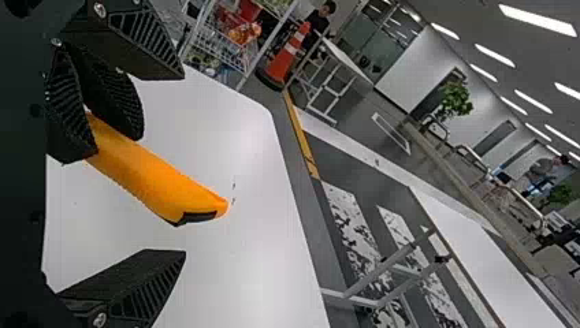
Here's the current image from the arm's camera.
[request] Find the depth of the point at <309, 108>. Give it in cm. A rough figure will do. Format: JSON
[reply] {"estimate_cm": 367}
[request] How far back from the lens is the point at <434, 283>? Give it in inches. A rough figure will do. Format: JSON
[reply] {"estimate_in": 94}
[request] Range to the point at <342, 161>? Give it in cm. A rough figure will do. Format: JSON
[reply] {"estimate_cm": 313}
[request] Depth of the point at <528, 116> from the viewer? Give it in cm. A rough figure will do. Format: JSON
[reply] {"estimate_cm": 732}
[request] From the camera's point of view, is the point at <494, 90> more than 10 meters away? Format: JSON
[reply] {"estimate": false}
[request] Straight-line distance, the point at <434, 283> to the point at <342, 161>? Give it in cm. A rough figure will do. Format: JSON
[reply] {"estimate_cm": 138}
